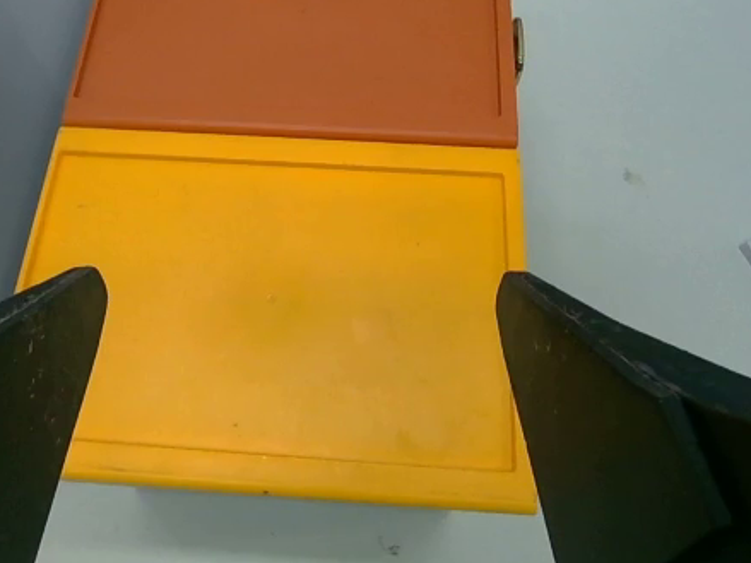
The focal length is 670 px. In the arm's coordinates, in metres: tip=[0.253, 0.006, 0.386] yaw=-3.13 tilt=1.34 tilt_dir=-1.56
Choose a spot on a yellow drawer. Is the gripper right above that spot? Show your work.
Yellow drawer: at (300, 344)
Where the gripper would land: (319, 399)
Error right in the picture: about -0.009 m
Error up in the picture: about 0.023 m
Picture right, in the arm's axes = (cos(yaw), sin(yaw)) = (cos(-3.13), sin(-3.13)) = (-1.000, -0.012)
Picture up, in the arm's axes = (-sin(yaw), cos(yaw)) = (0.012, -1.000)
Move = error right * picture right + error up * picture up = -0.009 * (-1.000, -0.012) + 0.023 * (0.012, -1.000) = (0.009, -0.023) m
Target = tip + move = (0.253, 0.006) + (0.009, -0.023) = (0.262, -0.017) m
Distance to move = sqrt(0.009^2 + (-0.023)^2) = 0.025 m
Lined up (within 0.02 m)? 0.025 >= 0.02, so no
